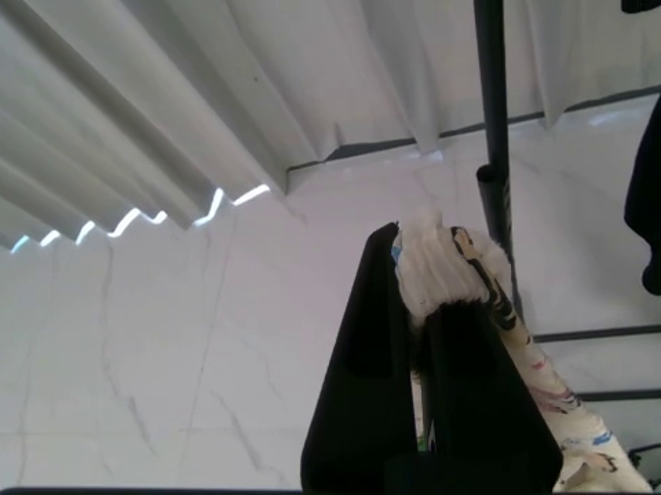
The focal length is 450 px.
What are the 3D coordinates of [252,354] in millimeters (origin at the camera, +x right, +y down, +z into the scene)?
(-224, 314, 1331)

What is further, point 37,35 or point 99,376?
point 99,376

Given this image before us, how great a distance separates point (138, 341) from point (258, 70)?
3.104 feet

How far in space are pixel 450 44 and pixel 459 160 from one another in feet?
1.16

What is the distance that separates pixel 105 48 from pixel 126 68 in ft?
0.21

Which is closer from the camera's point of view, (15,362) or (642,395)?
(642,395)

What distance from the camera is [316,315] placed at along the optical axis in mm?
1322

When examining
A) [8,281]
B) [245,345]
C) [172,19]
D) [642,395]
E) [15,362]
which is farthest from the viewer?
[8,281]

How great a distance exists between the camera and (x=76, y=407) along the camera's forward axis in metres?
1.48

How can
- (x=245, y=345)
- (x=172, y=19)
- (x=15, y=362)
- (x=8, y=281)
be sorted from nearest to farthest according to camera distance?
1. (x=172, y=19)
2. (x=245, y=345)
3. (x=15, y=362)
4. (x=8, y=281)

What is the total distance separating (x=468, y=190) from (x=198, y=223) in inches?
38.25

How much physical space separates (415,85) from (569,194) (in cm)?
53.7

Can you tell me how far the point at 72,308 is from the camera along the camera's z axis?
1714 mm

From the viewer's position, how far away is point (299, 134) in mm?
1517

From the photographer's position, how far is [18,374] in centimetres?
165.1

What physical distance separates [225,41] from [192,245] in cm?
72.2

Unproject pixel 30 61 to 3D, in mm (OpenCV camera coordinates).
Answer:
(-751, -471, 1183)

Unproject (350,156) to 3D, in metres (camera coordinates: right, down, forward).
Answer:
(0.073, -0.320, 1.571)

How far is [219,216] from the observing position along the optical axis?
167.1 cm

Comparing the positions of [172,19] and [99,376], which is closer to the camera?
[172,19]

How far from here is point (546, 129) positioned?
1.33m

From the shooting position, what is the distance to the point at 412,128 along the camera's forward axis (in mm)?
1385

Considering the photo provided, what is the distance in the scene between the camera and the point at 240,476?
3.800 feet
